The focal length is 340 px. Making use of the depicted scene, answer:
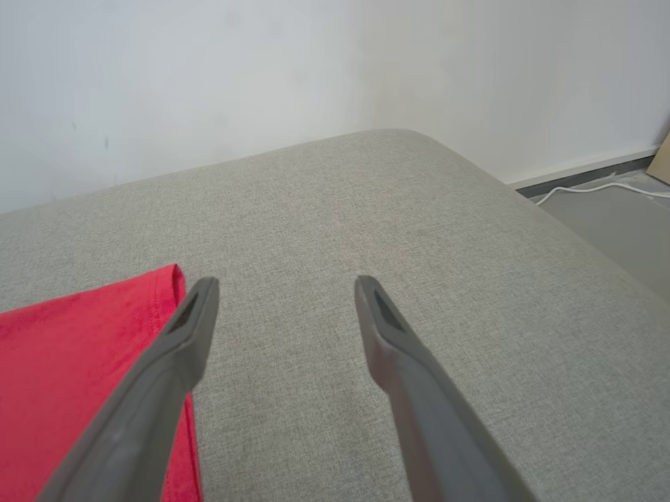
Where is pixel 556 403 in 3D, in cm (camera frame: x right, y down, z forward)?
(11.7, 8.1, 19.2)

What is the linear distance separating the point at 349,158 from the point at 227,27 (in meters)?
0.28

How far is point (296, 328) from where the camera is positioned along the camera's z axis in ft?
0.71

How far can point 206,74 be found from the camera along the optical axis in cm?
48.7

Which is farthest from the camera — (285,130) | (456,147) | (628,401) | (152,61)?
(456,147)

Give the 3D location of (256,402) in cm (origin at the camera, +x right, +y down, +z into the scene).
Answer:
(-4.3, 8.3, 18.3)

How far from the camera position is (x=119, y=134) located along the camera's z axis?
0.49 meters

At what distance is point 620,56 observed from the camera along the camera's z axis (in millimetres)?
764

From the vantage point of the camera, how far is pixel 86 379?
0.597 feet

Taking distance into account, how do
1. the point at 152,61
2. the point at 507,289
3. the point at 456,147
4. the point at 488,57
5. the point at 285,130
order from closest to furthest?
the point at 507,289, the point at 152,61, the point at 285,130, the point at 488,57, the point at 456,147

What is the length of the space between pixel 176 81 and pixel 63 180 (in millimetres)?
245

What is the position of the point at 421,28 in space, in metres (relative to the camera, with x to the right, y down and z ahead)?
(0.140, -0.361, 0.565)

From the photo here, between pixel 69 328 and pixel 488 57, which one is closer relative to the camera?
pixel 69 328

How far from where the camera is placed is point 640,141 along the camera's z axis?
1.00 meters

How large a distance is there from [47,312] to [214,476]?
0.546 ft

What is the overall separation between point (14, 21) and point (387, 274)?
53.9cm

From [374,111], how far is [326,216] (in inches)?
15.74

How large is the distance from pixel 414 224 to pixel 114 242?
0.26 metres

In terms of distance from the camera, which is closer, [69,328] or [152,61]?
[69,328]

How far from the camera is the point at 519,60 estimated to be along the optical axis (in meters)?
0.68

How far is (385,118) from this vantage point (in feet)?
2.11

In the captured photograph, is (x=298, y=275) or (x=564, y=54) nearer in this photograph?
(x=298, y=275)

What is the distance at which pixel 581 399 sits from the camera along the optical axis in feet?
0.64
